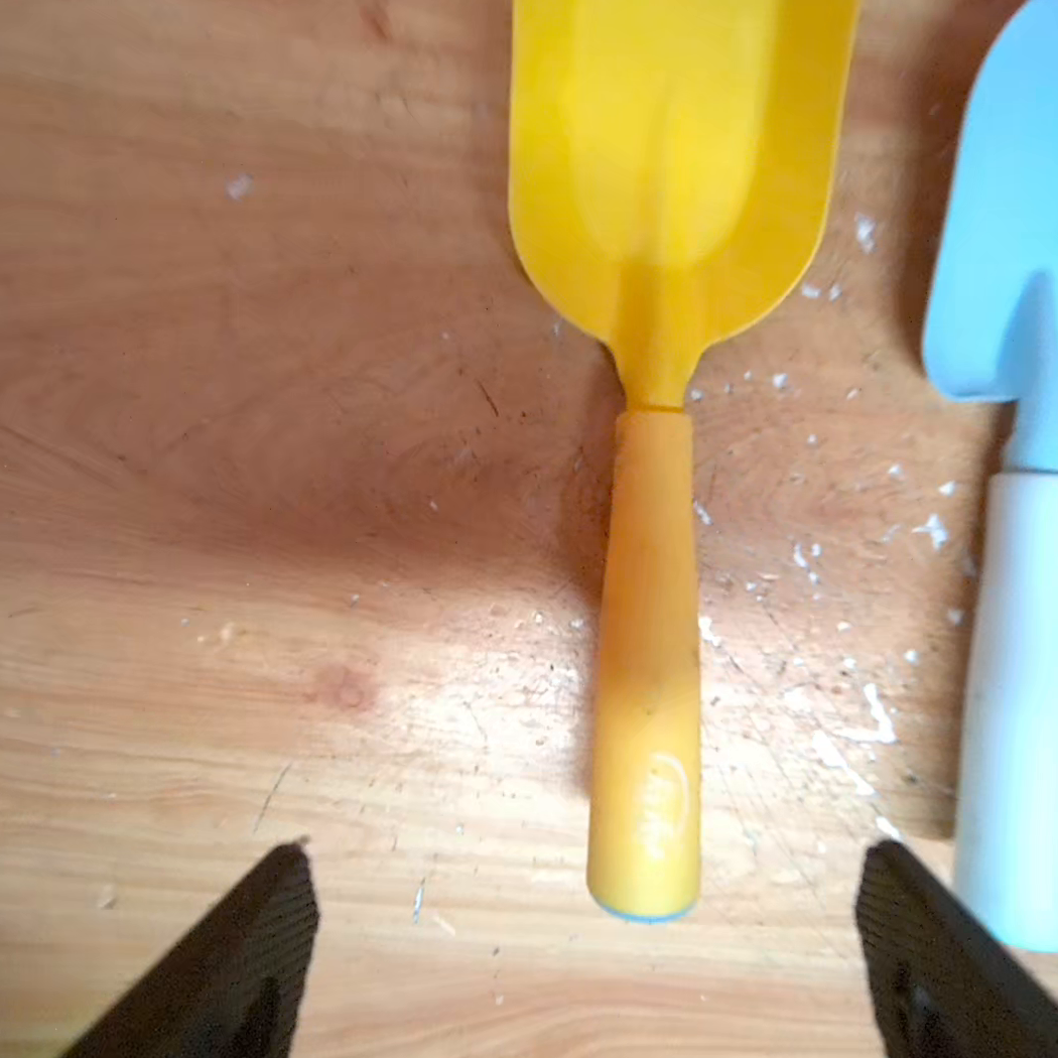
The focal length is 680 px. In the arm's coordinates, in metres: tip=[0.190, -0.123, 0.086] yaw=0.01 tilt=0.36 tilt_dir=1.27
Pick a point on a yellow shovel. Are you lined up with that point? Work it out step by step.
Yellow shovel: pixel (656, 173)
Where the gripper would land: (545, 672)
Error right in the picture ≈ 0.025 m
Error up in the picture ≈ 0.109 m
Picture right, in the arm's axes = (cos(yaw), sin(yaw)) = (cos(0.01), sin(0.01)) = (1.000, 0.010)
Picture up, in the arm's axes = (-sin(yaw), cos(yaw)) = (-0.010, 1.000)
Move = error right · picture right + error up · picture up = 0.025 · (1.000, 0.010) + 0.109 · (-0.010, 1.000) = (0.024, 0.109) m
New position = tip + move = (0.190, -0.123) + (0.024, 0.109) = (0.214, -0.014) m
Distance to move = √(0.024² + 0.109²) = 0.112 m
Lined up (within 0.02 m)? 0.112 ≥ 0.02, so no
